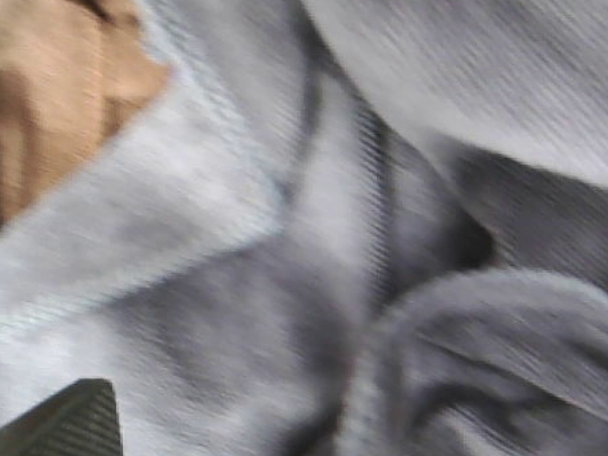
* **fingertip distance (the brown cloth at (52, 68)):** 129mm
